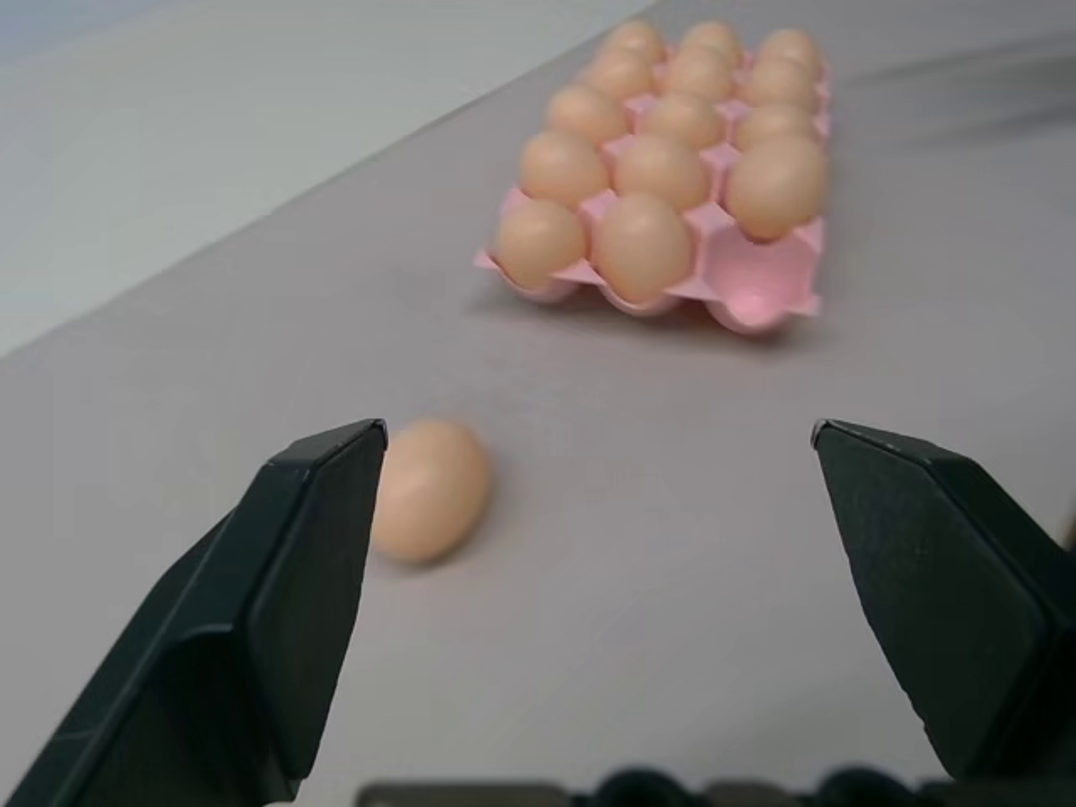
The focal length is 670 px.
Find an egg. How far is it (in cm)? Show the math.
Position in the image: (434, 486)
Opposite edges: (421, 561), (447, 421)
Size in the image = √((447 - 421)² + (561 - 421)²) = 142 px
Real size ≈ 4.2 cm
Distance from the camera = focal length · real size / size in the image = 670 · 4.2 / 142 = 19.8 cm
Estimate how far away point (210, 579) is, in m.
0.06
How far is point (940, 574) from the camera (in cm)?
7.4
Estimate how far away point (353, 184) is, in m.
0.36
